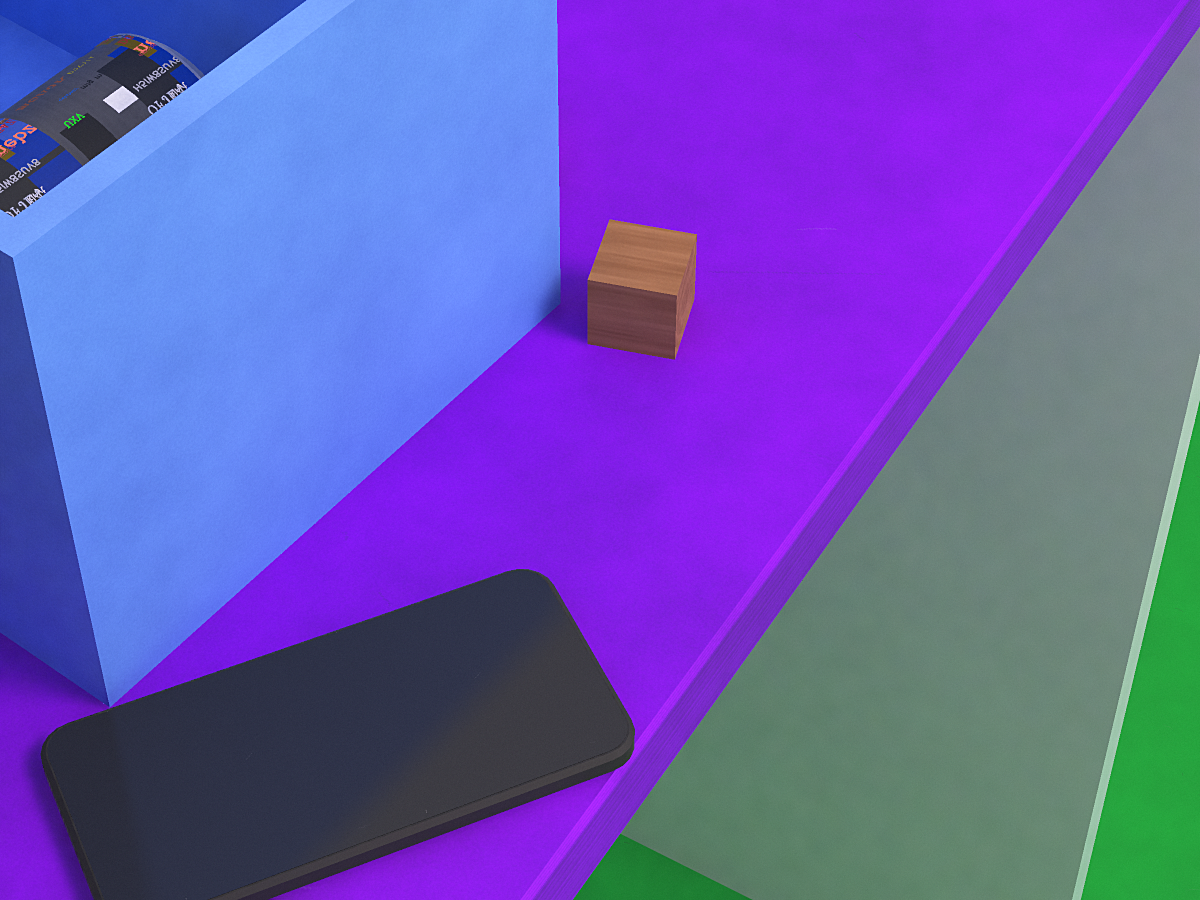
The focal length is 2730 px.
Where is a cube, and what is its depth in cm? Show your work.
Pixel: (641, 289)
Opposite edges: (630, 351), (652, 227)
Span in pixels = √((652 − 630)² + (351 − 227)²) = 126 px
Actual span ≈ 3.9 cm
Distance = focal length × actual span / span in pixels = 2730 × 3.9 / 126 = 84.5 cm
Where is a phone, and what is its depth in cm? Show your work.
Pixel: (338, 747)
Opposite edges: (72, 844), (598, 662)
Span in pixels = √((598 − 72)² + (844 − 662)²) = 557 px
Actual span ≈ 14.9 cm
Distance = focal length × actual span / span in pixels = 2730 × 14.9 / 557 = 73.0 cm
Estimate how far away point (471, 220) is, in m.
0.788
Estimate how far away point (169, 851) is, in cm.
70.9
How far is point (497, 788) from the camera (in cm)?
72.3
